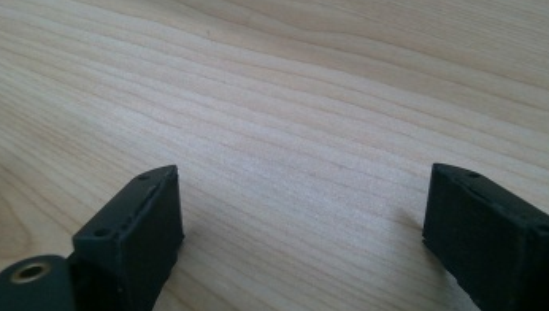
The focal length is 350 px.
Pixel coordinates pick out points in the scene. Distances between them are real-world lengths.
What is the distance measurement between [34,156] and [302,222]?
9.5 cm

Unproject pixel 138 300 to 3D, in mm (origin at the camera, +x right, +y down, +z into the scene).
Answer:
(-26, 28, 65)

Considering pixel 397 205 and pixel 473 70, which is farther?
pixel 473 70

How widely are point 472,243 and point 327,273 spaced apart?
4.0cm

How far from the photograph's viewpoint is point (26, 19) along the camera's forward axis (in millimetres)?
154

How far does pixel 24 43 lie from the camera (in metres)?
0.146

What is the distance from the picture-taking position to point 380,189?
112 mm

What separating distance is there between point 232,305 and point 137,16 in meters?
0.130

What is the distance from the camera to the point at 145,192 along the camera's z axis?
0.073 meters

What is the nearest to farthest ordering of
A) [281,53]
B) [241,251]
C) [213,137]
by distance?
[241,251], [213,137], [281,53]

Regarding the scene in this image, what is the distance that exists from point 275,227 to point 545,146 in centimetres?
9.9

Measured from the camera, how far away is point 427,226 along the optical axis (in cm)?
10.1

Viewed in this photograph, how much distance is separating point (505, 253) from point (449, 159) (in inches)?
2.24

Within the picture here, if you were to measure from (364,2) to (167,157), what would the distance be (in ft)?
0.372

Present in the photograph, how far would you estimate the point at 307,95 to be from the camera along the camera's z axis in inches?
5.17

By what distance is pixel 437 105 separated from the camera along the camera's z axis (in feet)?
0.424

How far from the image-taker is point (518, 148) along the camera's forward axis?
0.392ft

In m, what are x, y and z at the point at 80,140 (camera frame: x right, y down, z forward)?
(-0.069, -0.005, 0.121)

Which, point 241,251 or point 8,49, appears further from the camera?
point 8,49

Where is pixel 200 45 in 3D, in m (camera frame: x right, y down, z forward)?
(-0.031, -0.046, 0.145)

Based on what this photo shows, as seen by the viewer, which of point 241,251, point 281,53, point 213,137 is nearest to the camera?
point 241,251

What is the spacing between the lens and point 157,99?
0.429 ft

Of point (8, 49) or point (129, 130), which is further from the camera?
point (8, 49)
